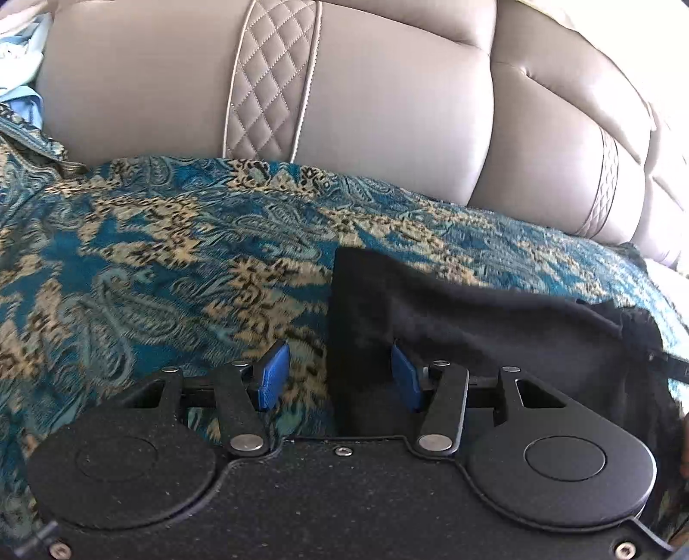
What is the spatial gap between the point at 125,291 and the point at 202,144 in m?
0.220

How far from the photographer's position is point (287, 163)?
0.351 meters

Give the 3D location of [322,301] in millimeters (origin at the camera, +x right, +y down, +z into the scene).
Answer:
(-14, 20, 207)

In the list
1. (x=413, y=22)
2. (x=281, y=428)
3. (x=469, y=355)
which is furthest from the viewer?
(x=413, y=22)

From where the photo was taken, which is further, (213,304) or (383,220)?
(383,220)

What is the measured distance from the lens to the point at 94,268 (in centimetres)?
17.7

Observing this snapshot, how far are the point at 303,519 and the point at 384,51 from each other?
430 mm

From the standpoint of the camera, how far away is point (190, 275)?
0.648ft

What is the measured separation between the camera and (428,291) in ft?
0.618

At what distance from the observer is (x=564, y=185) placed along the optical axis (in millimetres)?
481

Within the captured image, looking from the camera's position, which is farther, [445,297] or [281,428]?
[445,297]

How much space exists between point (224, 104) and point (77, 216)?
7.77 inches

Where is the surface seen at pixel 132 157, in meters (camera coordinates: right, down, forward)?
(-0.250, -0.133, 0.303)

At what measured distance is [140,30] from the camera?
0.792 ft

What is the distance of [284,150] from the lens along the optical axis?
1.158 feet

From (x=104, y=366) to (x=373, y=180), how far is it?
13.73 inches

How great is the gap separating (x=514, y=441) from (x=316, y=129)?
36.3 cm

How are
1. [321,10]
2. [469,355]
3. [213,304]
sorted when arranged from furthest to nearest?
[321,10]
[213,304]
[469,355]

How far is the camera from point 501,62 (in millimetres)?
409

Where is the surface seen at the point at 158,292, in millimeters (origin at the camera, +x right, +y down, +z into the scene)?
(-118, 14, 179)

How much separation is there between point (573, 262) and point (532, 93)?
0.969 feet

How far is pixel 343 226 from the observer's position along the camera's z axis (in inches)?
11.16

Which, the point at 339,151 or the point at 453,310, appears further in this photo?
the point at 339,151
